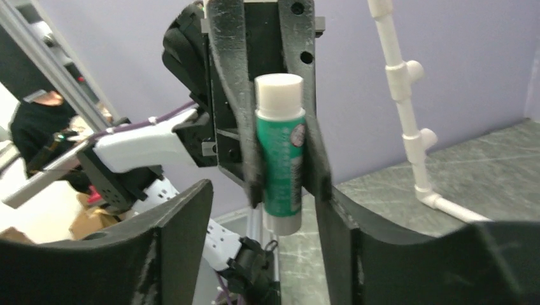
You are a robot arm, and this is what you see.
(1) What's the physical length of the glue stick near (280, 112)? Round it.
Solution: 7 cm
